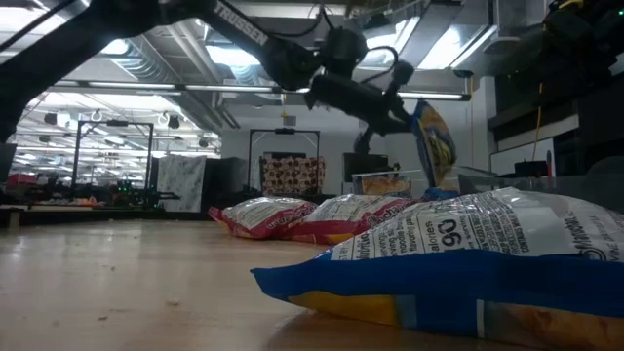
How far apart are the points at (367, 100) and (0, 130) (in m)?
0.507
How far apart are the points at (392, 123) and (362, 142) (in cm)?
6.2
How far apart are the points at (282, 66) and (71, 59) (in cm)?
28.5
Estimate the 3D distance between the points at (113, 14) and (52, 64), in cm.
10.1
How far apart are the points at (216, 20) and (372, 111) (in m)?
0.286
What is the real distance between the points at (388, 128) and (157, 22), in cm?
41.4
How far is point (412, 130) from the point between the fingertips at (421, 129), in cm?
2.2
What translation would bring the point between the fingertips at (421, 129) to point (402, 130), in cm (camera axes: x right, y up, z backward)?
-4.1, -0.4, 1.7
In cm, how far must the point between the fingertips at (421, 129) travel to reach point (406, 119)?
4.8
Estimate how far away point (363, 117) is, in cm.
55.7
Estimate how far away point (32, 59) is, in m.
0.396
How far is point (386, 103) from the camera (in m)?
0.548
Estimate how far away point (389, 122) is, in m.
0.560
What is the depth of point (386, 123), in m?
0.562
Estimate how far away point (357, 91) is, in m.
0.530
